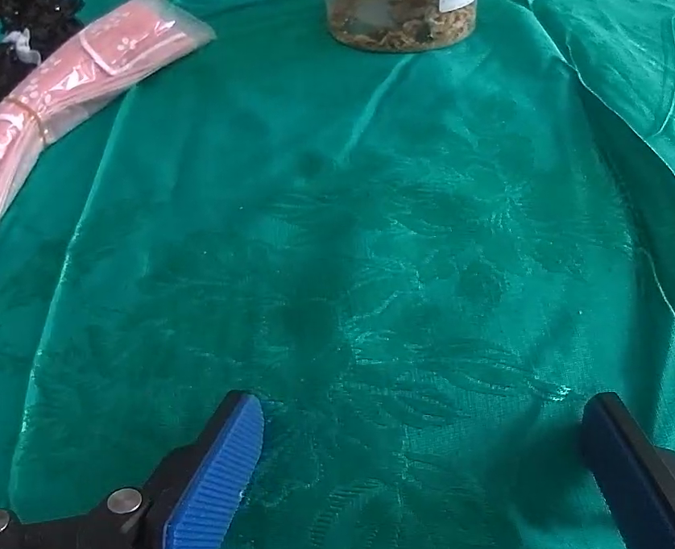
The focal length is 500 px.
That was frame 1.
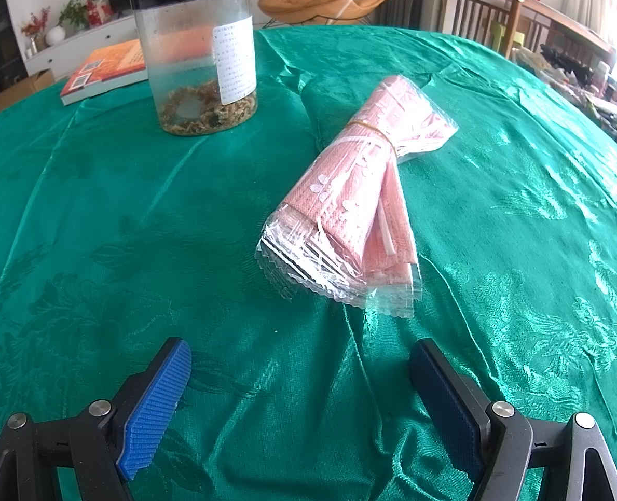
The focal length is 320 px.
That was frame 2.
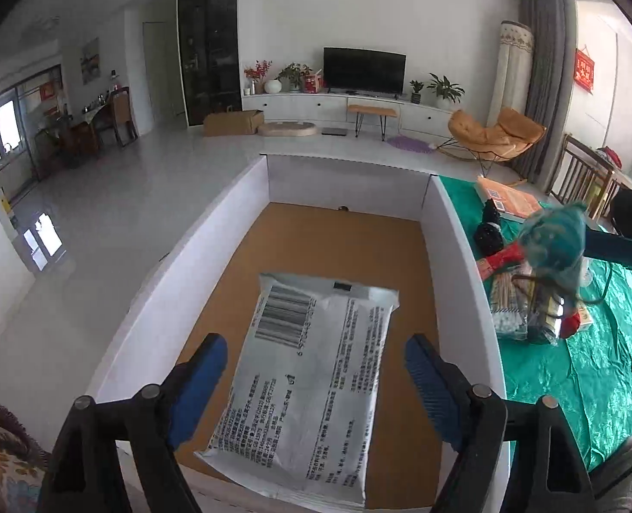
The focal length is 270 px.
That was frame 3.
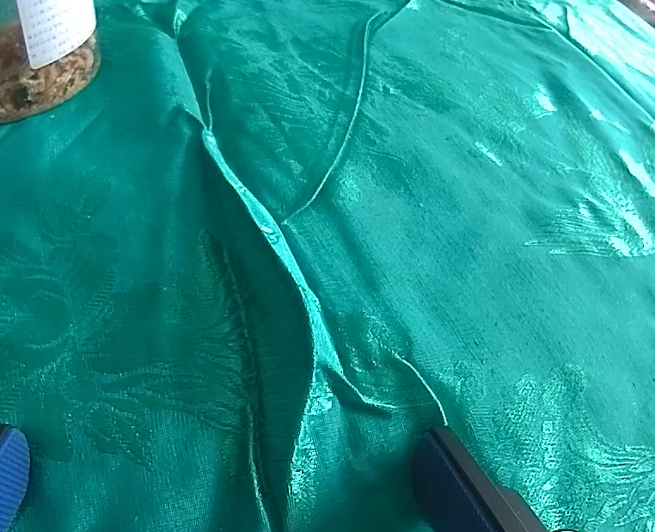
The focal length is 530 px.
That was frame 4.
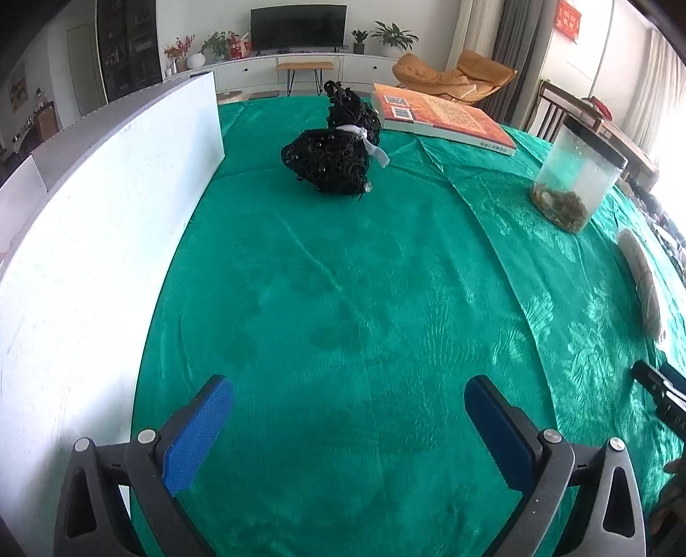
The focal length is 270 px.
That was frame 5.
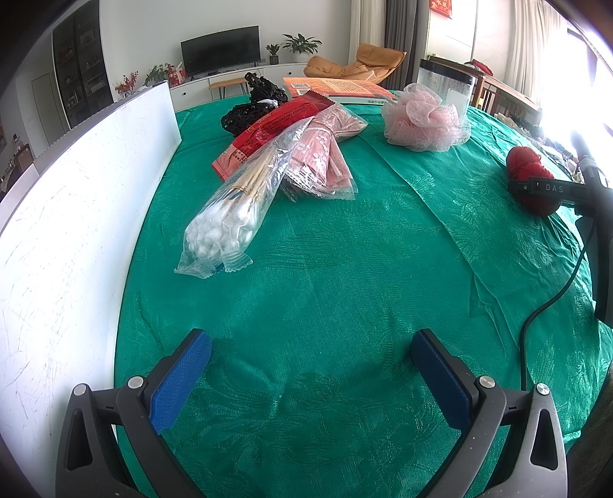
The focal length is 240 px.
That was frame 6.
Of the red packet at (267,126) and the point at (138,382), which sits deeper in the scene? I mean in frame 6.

The red packet at (267,126).

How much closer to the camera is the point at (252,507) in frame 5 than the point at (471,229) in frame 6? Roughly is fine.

8 centimeters.

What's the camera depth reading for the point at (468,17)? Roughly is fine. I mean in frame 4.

Around 30 centimeters.

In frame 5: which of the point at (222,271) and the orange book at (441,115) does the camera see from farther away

The orange book at (441,115).

